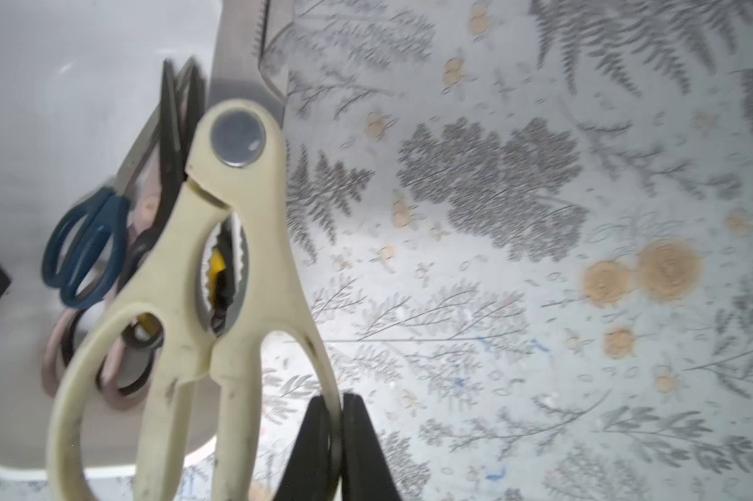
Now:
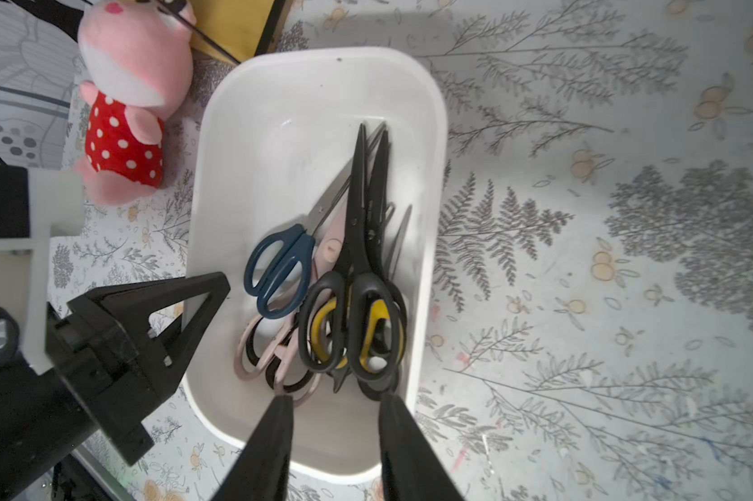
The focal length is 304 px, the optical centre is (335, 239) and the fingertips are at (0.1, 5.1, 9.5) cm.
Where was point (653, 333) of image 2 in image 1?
[439, 263]
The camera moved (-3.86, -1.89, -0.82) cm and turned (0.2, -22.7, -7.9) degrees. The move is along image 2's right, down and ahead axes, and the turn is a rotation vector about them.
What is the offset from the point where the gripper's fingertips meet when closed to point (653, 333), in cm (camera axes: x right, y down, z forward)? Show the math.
Match in image 1: (439, 263)
Lens distortion: small
With the camera's turn undone = (439, 263) rotated by (-0.2, 22.7, 7.9) degrees = (598, 298)
Shift in x = 598 - 653 = -55 px
Pixels from centre = 598 - 335 = 263 px
Depth = (focal length × move right - pixels from centre × move ahead) / shift = (304 × (-3.86) - 263 × (-0.82)) / (-55) = (-1173.44 - (-215.66)) / (-55) = -957.78 / (-55) = 17.4 cm
Right of the camera ≈ 18.3 cm
Down from the camera ≈ 5.0 cm
From the fingertips = (right, down, depth) - fingertips = (18.3, 5.0, 17.4) - (0.1, 5.1, 9.5) = (18.2, -0.1, 7.9) cm
Would closing now pinch that exact spot? no
